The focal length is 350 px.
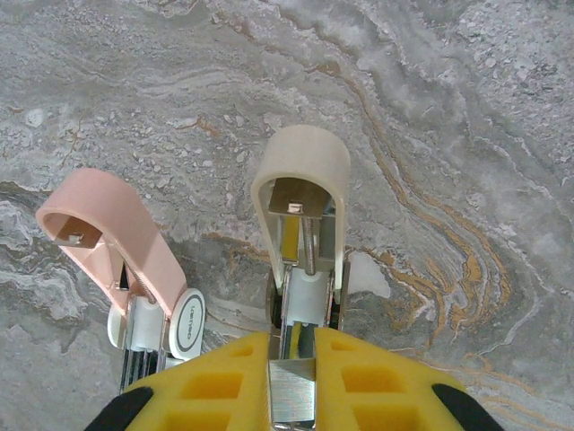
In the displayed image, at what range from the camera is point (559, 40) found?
13.9 centimetres

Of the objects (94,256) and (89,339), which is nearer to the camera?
(94,256)

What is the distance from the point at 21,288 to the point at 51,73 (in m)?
0.110

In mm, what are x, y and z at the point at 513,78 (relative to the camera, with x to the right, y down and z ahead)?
(91, -55, 140)

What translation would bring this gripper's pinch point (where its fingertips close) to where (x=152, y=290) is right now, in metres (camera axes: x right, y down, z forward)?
(-0.044, -0.012, 0.018)

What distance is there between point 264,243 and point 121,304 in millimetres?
58

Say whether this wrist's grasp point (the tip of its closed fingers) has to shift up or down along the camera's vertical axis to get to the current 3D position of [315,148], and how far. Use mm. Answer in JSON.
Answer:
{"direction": "up", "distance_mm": 50}

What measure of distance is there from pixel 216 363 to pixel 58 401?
4.99 inches

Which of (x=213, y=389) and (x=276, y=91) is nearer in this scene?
(x=213, y=389)

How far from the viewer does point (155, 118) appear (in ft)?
0.544

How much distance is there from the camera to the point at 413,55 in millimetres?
149

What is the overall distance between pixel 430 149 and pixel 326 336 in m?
0.093

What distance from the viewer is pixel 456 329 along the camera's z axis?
0.129 m

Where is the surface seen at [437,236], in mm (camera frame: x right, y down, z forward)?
(58, 8, 136)

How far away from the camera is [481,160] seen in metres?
0.137

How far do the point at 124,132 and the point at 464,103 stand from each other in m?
0.153

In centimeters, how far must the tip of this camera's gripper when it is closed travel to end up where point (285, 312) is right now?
2.7

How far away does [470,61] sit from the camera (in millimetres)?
144

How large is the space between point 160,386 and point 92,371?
112mm

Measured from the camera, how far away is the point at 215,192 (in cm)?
15.4

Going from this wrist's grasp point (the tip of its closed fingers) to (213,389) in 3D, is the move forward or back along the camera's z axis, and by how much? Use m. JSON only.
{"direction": "back", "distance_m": 0.021}

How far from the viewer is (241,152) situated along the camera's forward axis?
6.11 inches

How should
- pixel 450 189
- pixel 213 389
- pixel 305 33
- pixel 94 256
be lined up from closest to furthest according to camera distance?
1. pixel 213 389
2. pixel 94 256
3. pixel 450 189
4. pixel 305 33

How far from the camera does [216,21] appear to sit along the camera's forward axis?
168 mm

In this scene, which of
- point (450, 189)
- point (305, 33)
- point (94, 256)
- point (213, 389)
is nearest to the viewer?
point (213, 389)

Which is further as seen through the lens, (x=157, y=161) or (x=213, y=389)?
(x=157, y=161)

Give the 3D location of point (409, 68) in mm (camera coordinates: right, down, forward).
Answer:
(51, -62, 148)
